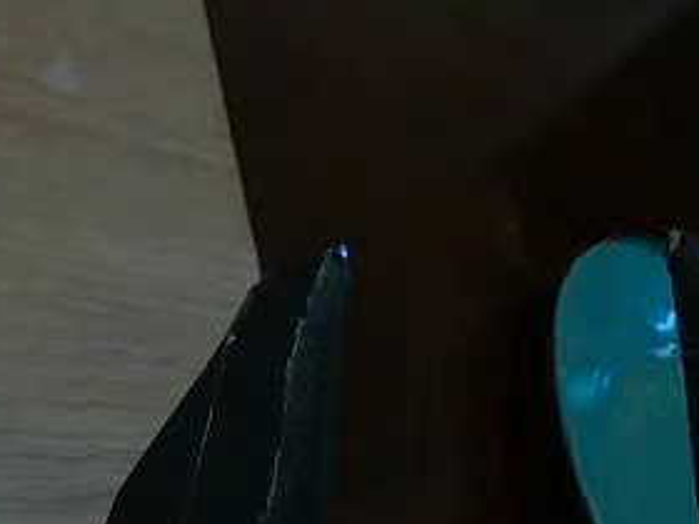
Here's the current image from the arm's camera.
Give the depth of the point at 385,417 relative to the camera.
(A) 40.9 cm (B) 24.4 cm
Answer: B
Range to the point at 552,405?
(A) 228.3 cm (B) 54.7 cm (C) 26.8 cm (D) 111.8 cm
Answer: C
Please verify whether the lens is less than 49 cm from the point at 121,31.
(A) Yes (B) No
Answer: A
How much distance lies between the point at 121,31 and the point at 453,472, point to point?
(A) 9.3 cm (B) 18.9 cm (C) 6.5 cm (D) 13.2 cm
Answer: D
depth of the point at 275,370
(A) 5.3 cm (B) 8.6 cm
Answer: B
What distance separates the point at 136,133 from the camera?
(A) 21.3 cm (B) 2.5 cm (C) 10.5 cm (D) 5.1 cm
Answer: A
